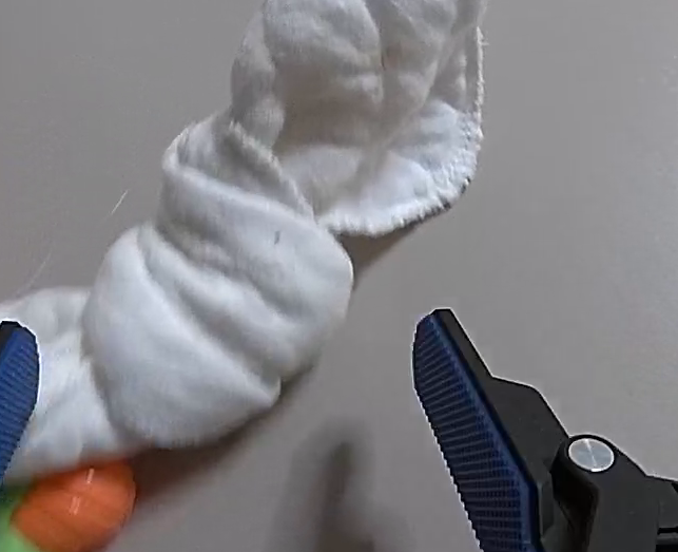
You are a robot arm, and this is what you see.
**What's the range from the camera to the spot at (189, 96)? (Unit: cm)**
20.9 centimetres

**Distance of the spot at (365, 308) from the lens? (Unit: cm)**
16.5 centimetres

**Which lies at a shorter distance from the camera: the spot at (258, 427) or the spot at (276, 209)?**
the spot at (276, 209)

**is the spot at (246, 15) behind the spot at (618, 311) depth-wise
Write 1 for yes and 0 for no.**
1

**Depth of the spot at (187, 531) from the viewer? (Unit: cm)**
15.0 centimetres

